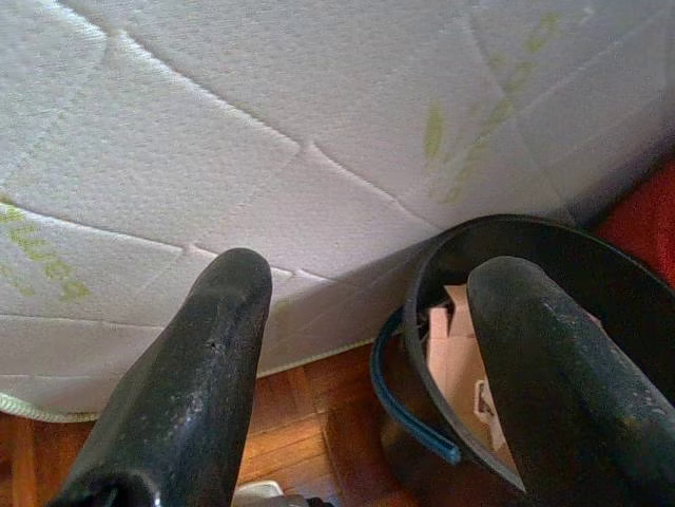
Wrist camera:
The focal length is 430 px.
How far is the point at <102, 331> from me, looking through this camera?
I'd estimate 0.327 metres.
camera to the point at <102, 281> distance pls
About 0.271 metres from the camera.
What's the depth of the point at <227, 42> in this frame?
Somewhere near 0.167 metres.
